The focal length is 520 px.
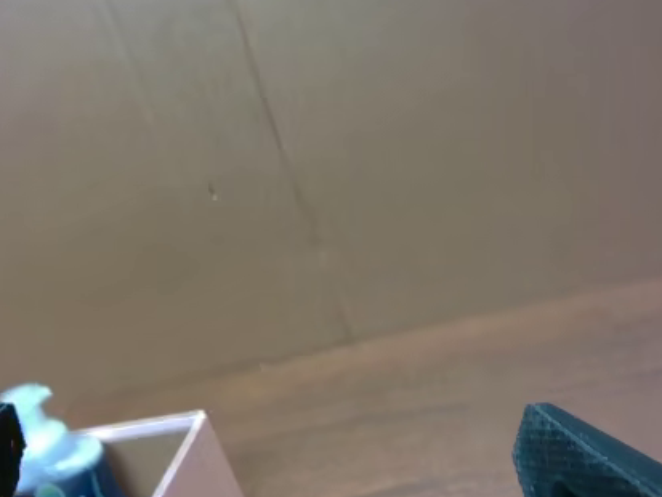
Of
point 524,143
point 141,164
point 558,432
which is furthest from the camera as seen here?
point 141,164

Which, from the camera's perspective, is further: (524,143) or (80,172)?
(80,172)

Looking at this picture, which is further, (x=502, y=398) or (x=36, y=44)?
(x=36, y=44)

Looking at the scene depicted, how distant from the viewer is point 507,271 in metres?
0.621

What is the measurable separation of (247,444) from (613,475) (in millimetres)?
507

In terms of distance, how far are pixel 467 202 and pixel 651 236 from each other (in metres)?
0.192

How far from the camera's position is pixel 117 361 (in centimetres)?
70.9

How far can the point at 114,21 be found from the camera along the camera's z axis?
1.834 feet

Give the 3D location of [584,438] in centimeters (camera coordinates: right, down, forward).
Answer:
(3.7, 2.8, 8.2)

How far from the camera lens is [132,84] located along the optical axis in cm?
58.0

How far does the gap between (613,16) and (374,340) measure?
0.422m

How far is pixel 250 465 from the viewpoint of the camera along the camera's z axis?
0.501m

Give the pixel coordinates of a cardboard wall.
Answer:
[266, 148]

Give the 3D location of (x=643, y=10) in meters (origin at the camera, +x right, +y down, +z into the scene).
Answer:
(0.291, -0.225, 0.527)

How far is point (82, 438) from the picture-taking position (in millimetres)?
415

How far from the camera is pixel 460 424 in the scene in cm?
47.2

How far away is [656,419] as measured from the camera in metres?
0.415

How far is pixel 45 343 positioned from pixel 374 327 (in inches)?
18.58
